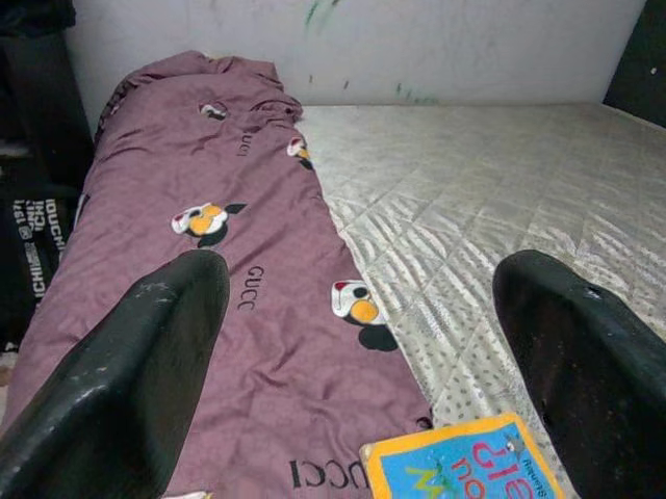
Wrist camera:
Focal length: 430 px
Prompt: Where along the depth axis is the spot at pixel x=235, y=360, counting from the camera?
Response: 473 mm.

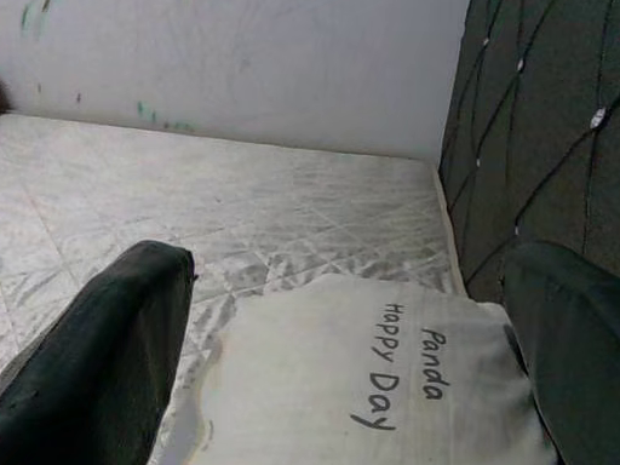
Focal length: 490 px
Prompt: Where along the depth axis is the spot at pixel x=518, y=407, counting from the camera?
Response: 387 mm.

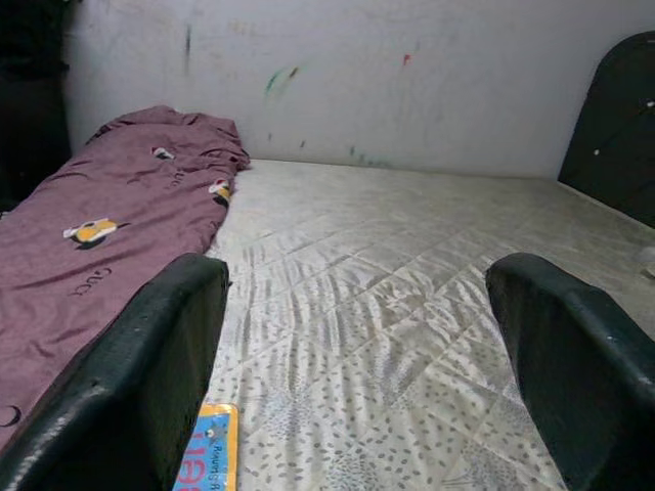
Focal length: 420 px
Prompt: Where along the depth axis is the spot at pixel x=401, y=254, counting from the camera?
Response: 887 mm.

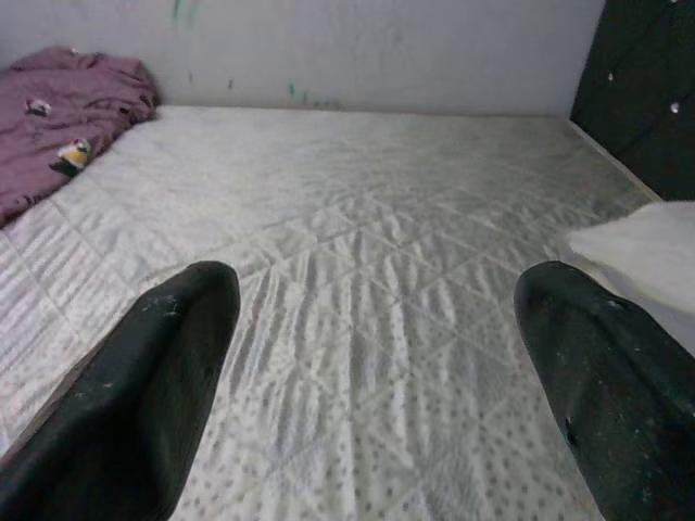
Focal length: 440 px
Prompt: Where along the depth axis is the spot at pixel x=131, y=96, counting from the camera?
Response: 1163 mm.

